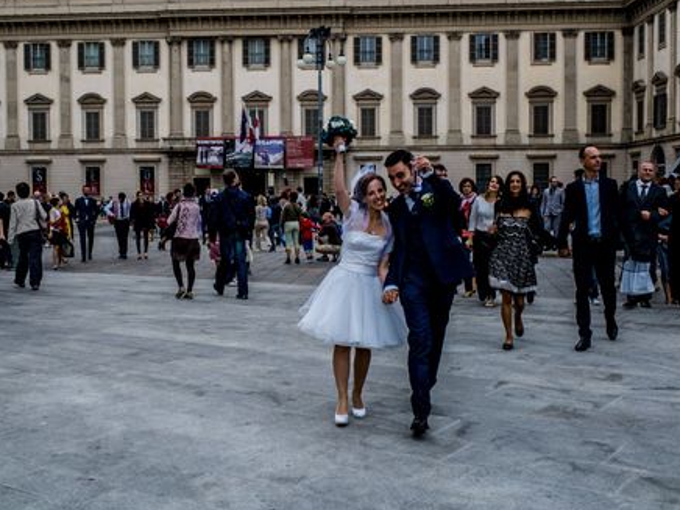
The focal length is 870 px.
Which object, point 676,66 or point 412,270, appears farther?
point 676,66

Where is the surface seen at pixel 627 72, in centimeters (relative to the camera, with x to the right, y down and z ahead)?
(1521, -965, 4581)

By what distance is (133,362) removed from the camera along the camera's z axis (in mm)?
7491

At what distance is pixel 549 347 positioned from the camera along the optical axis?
8386 millimetres

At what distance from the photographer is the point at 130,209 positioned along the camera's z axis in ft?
73.1

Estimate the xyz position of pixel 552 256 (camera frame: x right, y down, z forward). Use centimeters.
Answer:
(501, 3, 2051)

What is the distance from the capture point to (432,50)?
47.1 m

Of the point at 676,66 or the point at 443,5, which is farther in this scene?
the point at 443,5

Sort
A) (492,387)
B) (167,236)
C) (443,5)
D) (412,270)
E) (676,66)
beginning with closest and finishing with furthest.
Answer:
1. (412,270)
2. (492,387)
3. (167,236)
4. (676,66)
5. (443,5)

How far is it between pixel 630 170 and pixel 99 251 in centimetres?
3103

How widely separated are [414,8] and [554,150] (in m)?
10.7

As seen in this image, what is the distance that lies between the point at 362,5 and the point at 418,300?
4385 centimetres

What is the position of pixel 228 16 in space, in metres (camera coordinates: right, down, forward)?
(-6.12, -13.10, 47.03)

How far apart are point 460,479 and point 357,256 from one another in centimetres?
166

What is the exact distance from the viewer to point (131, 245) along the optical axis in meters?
27.3

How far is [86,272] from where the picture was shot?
1731cm

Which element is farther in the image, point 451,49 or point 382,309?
point 451,49

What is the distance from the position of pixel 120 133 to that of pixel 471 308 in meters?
40.1

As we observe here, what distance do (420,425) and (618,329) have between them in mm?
4867

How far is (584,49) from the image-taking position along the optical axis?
46.2 meters

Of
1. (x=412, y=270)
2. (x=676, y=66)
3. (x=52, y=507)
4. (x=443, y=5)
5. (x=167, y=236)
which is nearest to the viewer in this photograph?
(x=52, y=507)

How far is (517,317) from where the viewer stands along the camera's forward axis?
8992 mm

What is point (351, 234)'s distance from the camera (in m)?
5.58
